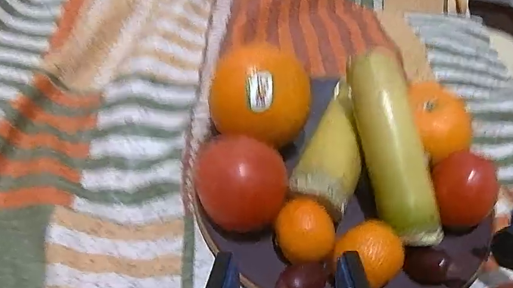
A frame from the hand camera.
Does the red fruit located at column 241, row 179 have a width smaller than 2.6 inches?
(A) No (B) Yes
(B) Yes
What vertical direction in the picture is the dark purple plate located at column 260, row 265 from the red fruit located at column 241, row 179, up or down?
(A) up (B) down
(B) down
